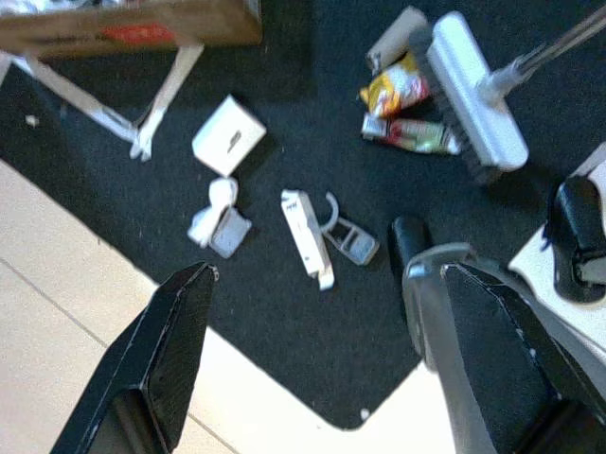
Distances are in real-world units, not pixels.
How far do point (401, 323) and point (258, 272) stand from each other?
0.262m

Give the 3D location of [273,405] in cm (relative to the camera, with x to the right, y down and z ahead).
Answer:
(-6.3, 34.4, 72.2)

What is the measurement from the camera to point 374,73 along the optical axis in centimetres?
59.0

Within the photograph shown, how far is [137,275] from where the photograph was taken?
0.720 meters

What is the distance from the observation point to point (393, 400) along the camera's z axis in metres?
0.687

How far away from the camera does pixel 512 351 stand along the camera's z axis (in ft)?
0.252

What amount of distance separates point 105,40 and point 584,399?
712 millimetres

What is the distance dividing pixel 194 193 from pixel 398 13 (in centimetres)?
44.0

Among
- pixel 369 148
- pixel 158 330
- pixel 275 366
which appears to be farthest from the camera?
pixel 275 366

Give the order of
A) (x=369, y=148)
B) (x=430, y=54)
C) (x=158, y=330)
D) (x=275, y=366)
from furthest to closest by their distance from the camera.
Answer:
(x=275, y=366)
(x=369, y=148)
(x=430, y=54)
(x=158, y=330)

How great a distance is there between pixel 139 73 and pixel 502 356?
2.390 feet

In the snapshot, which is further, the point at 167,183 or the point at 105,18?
the point at 167,183

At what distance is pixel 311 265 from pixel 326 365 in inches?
7.77

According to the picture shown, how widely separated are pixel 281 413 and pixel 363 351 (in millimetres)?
204

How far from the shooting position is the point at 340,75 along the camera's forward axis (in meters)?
0.611

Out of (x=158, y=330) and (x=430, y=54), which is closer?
(x=158, y=330)

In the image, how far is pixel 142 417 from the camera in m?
0.067

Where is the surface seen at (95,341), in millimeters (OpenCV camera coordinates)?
(-419, 235, 756)

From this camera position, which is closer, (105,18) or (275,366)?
(105,18)

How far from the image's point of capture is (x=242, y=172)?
65.3cm

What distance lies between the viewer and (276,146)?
2.099ft

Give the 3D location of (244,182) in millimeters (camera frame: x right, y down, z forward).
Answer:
(-105, -71, 655)

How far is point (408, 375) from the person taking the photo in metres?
0.675
